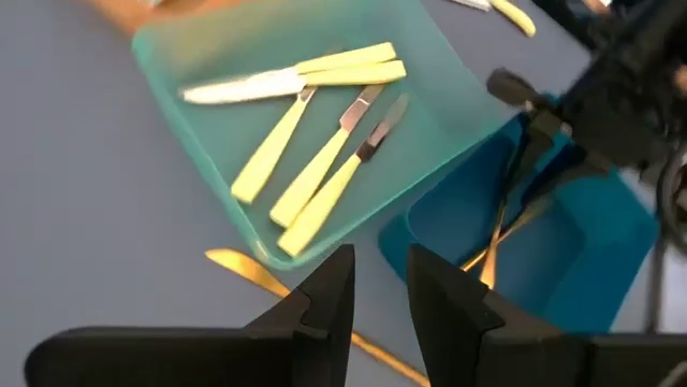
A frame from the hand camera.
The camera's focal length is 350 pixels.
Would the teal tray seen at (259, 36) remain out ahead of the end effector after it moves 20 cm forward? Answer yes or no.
yes
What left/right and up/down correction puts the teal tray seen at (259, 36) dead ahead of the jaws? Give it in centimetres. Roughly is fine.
9 left, 8 up
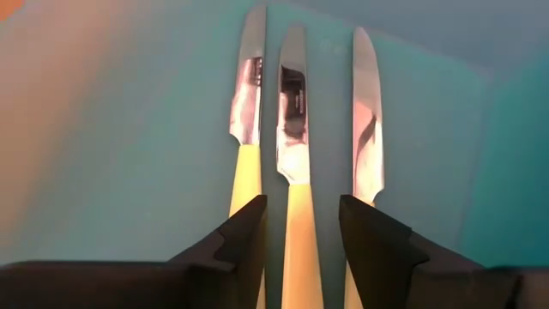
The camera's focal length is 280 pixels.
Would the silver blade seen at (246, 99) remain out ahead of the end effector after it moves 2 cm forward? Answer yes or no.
yes
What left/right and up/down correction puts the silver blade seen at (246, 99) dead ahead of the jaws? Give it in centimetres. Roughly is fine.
3 left, 4 up
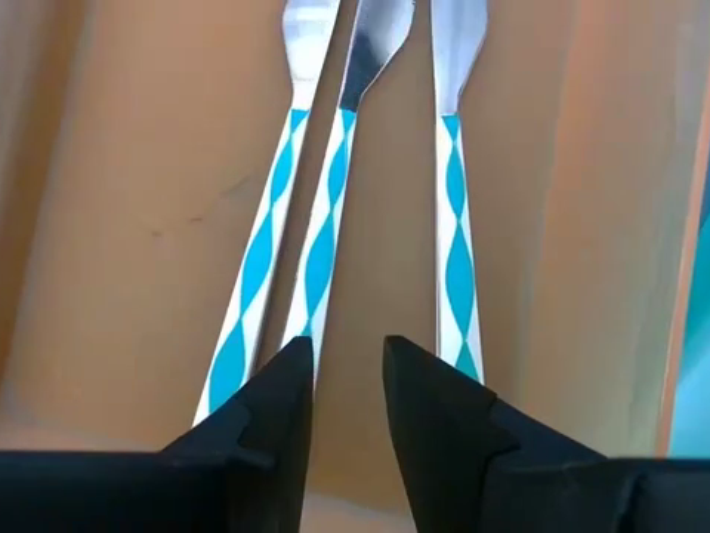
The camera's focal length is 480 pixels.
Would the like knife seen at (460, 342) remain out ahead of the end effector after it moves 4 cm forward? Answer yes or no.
no
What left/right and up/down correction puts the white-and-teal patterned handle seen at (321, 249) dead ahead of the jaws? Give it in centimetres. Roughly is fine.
0 left, 1 up
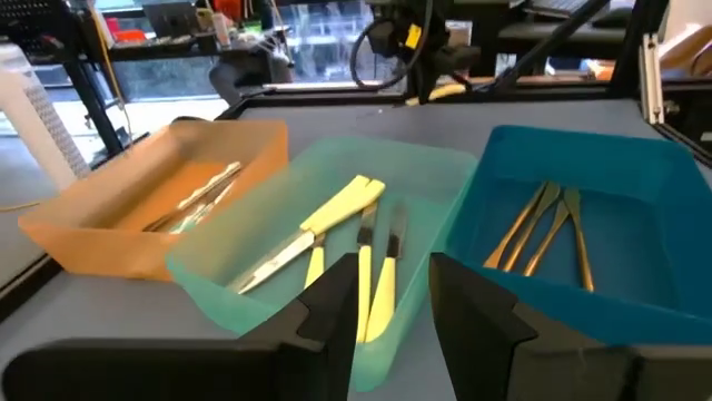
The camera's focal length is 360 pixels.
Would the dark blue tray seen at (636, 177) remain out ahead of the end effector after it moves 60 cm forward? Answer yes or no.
no
